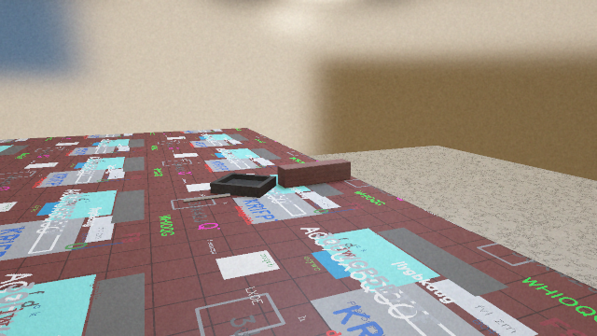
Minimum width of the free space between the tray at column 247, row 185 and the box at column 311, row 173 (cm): 0.5
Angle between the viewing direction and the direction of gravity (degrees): 77
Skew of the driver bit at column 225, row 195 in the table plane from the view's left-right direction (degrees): 25
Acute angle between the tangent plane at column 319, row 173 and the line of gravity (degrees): 0
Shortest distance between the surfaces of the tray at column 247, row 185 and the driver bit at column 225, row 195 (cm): 0.5
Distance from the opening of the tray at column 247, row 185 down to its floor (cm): 0.8
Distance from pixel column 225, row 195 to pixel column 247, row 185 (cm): 3.4
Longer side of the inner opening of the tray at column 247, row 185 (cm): 6.4
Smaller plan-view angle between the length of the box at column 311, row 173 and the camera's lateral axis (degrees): 27
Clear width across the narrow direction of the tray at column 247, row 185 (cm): 5.2
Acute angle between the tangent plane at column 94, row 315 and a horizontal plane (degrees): 0
